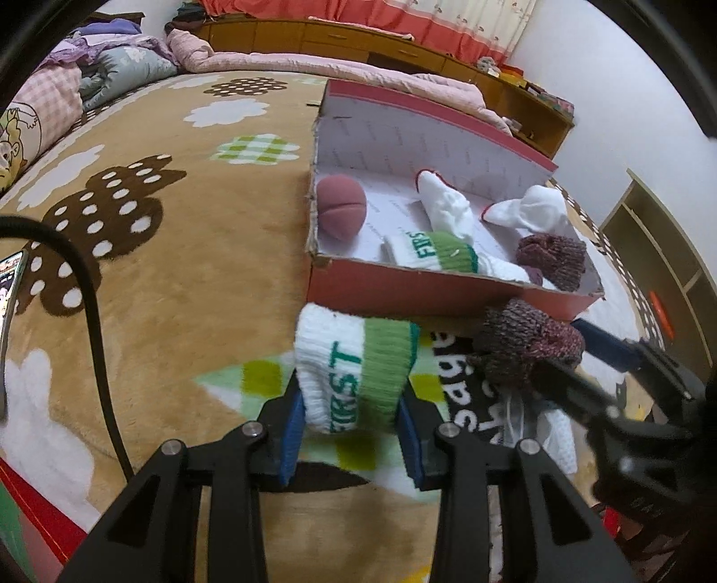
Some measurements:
Suppose a caption reads 'the pink sponge located at 339,195 appears on the right side of the fuzzy maroon knitted roll located at 559,256'. Is the caption in error?

yes

Which vertical rule-of-thirds line is the fuzzy maroon knitted roll located at 559,256 nearer to: left or right?

right

Sorting by position in the frame with the lowest in the image listed first, which of the green-and-white knitted sock located at 354,363 or the fuzzy maroon knitted roll located at 559,256 comes first?

the green-and-white knitted sock

If a cord tied at the lens exactly reached the fuzzy maroon knitted roll located at 559,256, would it be too short for the green-and-white knitted sock located at 354,363?

no

